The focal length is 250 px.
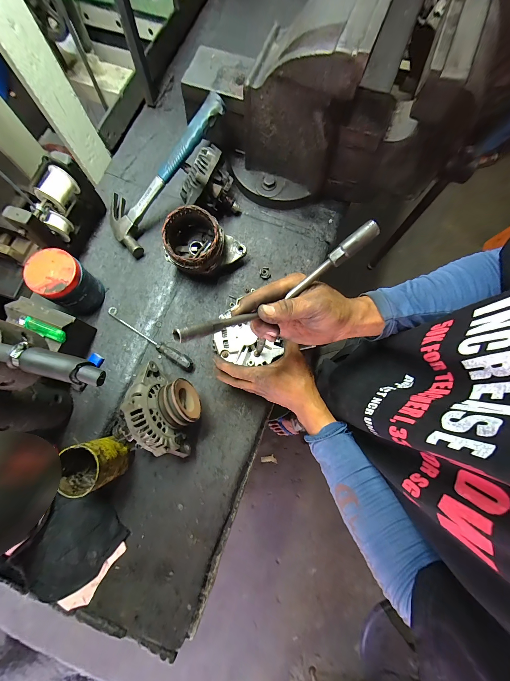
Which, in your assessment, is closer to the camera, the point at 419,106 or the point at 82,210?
the point at 419,106

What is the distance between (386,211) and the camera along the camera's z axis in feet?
2.020

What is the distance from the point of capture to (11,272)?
74.3 cm

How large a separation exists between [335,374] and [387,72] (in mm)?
950

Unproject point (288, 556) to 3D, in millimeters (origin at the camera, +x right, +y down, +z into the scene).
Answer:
(158, 1074, 1154)

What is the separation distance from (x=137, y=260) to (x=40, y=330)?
24.8 centimetres

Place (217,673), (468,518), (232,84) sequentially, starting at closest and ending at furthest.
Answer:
(468,518) → (232,84) → (217,673)

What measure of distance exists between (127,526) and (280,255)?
2.110 ft

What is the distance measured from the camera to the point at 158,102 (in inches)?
27.50

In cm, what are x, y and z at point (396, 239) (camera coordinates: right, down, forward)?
(36.6, -25.8, 68.6)

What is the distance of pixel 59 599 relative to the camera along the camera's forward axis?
1.251 feet

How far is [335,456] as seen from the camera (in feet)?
1.052

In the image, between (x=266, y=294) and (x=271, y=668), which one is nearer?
(x=266, y=294)

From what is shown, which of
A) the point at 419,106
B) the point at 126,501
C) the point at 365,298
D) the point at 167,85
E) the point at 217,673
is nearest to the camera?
the point at 365,298

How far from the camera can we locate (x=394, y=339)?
33.1cm

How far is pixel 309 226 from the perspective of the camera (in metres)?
0.607

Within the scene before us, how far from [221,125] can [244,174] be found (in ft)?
0.318

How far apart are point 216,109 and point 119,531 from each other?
0.811 metres

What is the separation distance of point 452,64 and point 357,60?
0.116 metres

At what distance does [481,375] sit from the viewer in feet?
0.698

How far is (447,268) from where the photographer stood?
330 mm

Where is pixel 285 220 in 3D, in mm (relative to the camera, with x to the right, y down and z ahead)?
(69, -277, 607)

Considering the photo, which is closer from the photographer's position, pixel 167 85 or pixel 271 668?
pixel 167 85
